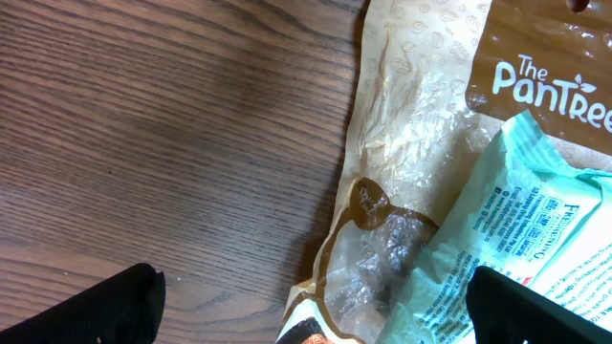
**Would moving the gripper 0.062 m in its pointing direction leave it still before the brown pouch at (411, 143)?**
no

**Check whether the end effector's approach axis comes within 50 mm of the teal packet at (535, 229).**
no

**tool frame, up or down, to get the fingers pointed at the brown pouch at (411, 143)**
up

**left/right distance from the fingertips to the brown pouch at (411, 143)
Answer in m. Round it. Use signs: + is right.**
+0.04

